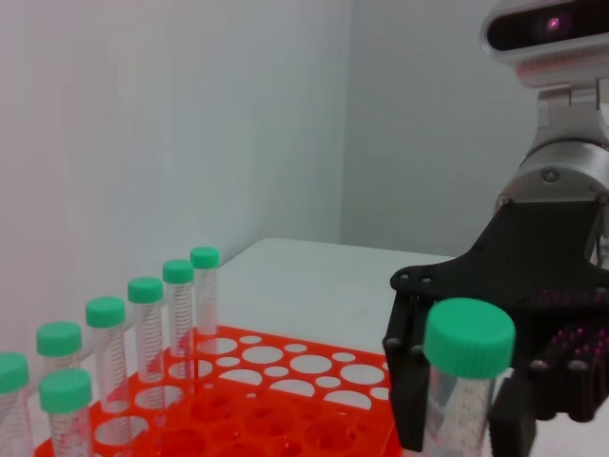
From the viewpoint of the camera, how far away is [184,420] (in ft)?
1.046

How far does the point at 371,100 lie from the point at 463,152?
192mm

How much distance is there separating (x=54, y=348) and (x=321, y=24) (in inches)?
29.56

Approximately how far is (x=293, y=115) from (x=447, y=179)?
1.137 feet

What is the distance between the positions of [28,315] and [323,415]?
25.5cm

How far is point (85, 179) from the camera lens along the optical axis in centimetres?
48.3

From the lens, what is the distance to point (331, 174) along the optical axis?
1.048 meters

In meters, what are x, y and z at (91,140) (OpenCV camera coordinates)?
(-0.171, -0.075, 0.483)

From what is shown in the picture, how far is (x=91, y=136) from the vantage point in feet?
1.583

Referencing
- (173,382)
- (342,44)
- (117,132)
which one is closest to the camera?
(173,382)

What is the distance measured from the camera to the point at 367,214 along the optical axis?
1.125 metres

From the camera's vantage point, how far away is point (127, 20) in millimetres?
502

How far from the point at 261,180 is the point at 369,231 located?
39.9 centimetres

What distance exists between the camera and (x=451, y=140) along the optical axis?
1.032 metres

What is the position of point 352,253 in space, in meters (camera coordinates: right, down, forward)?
(0.071, 0.029, 0.753)

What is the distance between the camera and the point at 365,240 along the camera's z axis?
1141 millimetres

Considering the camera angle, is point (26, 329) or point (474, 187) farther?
point (474, 187)

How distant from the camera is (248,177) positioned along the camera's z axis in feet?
2.478

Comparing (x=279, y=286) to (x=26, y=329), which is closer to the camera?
(x=26, y=329)

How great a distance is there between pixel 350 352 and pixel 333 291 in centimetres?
23.6

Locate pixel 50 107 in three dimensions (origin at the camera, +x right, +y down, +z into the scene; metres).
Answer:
(-0.185, -0.093, 0.438)

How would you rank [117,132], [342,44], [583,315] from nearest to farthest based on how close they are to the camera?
1. [583,315]
2. [117,132]
3. [342,44]
